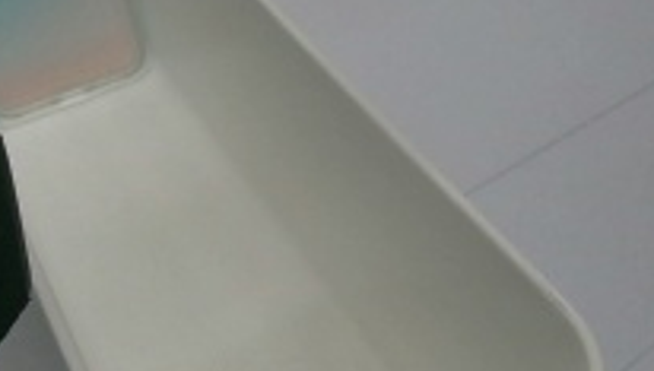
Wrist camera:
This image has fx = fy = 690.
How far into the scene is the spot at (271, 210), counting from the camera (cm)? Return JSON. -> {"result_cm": 26.7}
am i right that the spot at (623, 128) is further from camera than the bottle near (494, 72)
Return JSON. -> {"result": null}
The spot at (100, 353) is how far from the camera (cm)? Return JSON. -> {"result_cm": 22.9}
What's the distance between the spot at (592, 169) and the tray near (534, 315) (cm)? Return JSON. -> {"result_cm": 17.3}
